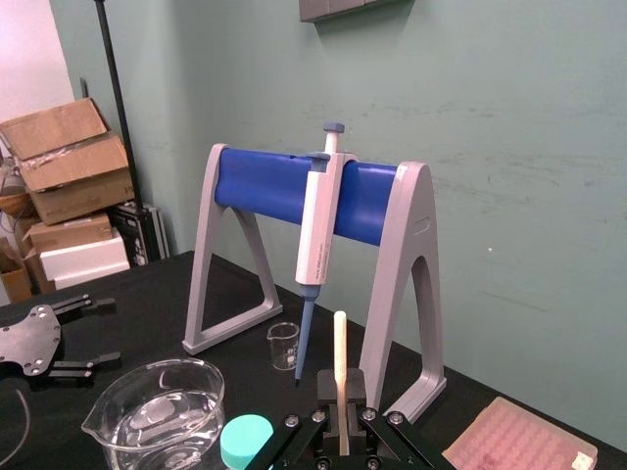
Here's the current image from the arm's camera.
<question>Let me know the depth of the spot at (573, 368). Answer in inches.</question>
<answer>25.4</answer>
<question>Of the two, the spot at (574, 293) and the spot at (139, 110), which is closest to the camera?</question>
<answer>spot at (574, 293)</answer>
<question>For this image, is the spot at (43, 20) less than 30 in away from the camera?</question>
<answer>no</answer>
